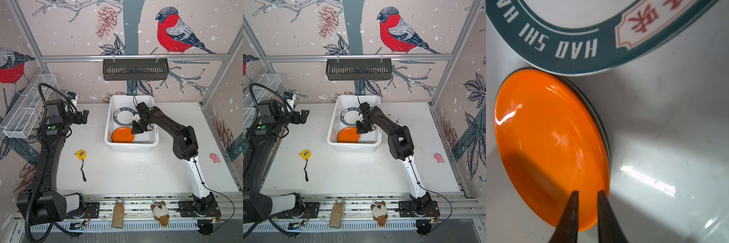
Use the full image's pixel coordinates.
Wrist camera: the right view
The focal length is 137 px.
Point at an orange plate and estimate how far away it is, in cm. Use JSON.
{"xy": [549, 134], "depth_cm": 13.5}
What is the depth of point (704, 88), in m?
0.084
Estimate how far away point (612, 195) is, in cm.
14.1
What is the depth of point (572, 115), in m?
0.109
